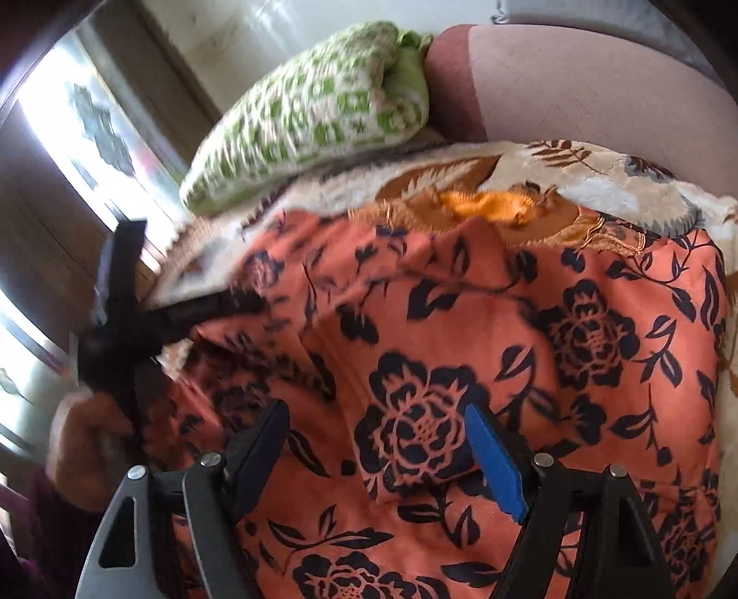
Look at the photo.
The spot at [441, 101] or the spot at [485, 532]: which one is farther away from the camera? Tell me briefly.
Answer:
The spot at [441, 101] is deeper.
Compute the depth of the spot at [484, 437] in camera coordinates. (Unit: inches) Tell me briefly.
Answer:
The depth is 4 inches.
How far off is the spot at [379, 549] from the spot at [444, 337], in inches? Tell me briefly.
Answer:
Approximately 5 inches.
Quick one: depth of the spot at [371, 457], in inches? Tell me briefly.
Answer:
5 inches or so.
Quick one: depth of the spot at [379, 549], in inches? Tell me briefly.
Answer:
Looks like 4 inches.
Depth estimate for the spot at [444, 337], please. (Unit: inches) Tell me briefly.
Answer:
The depth is 5 inches.
Along the viewing direction, how far away is the spot at [507, 366], in inches? Tell me briefly.
Answer:
That's 5 inches.
